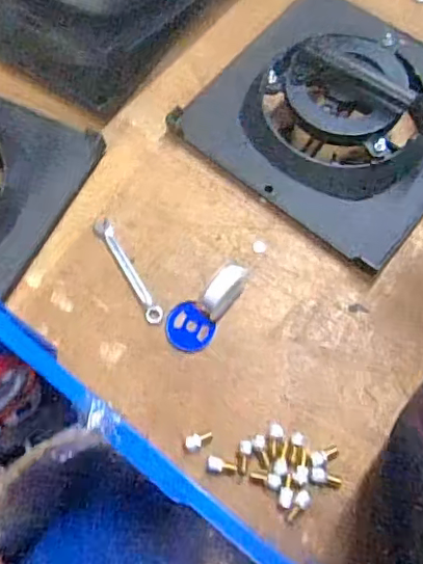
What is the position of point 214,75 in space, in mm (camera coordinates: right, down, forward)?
(4, -267, 721)

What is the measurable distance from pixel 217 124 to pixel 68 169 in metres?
0.189

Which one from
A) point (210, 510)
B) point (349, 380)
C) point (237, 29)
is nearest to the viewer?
point (210, 510)

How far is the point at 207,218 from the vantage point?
2.175 feet

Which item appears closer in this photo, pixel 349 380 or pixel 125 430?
pixel 125 430

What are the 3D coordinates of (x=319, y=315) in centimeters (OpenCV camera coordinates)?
(11.3, 3.2, 62.2)

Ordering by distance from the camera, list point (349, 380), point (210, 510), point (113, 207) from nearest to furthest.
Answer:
1. point (210, 510)
2. point (349, 380)
3. point (113, 207)

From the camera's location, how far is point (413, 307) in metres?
0.621

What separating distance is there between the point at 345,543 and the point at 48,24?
649 millimetres

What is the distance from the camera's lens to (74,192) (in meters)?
0.674

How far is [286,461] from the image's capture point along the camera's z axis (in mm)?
571

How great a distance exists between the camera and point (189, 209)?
668mm

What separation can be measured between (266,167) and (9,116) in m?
0.320

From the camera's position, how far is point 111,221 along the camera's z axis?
26.05 inches

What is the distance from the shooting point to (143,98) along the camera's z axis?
2.350 feet

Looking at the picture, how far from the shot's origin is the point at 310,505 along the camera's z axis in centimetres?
55.8

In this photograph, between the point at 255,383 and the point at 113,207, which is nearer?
the point at 255,383

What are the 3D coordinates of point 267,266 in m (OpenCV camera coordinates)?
(0.061, -0.019, 0.638)

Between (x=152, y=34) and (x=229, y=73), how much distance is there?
10.8 cm

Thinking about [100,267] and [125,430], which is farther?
[100,267]

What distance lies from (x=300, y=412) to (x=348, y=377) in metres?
0.060

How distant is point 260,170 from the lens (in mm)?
671

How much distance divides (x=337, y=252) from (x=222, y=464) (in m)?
0.247
